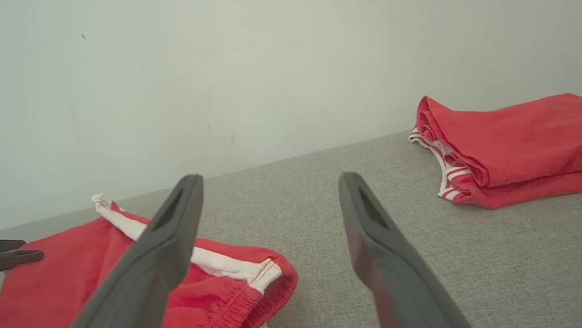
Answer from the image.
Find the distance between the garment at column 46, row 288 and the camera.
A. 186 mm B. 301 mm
B.
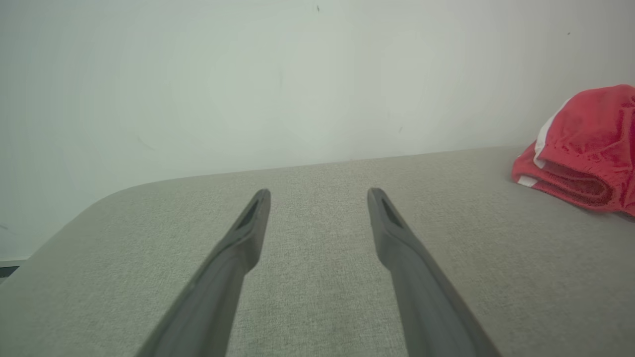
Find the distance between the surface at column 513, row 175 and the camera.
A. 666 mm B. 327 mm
B.
